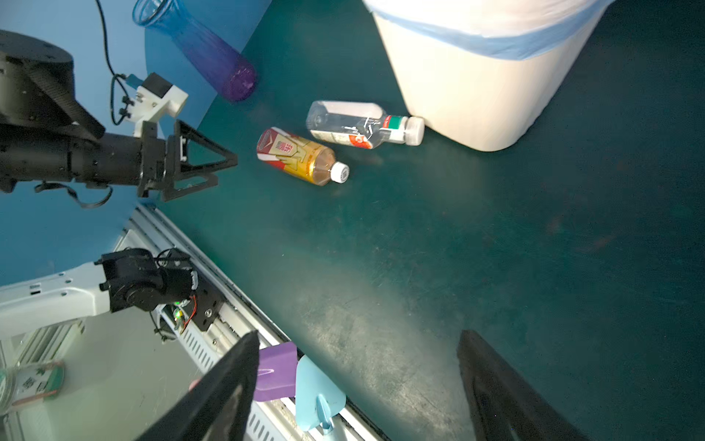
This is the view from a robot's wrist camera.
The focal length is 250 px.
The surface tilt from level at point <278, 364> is 22 degrees.
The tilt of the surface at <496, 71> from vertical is 6 degrees.
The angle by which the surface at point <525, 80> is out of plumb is 7 degrees.
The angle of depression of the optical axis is 65 degrees.
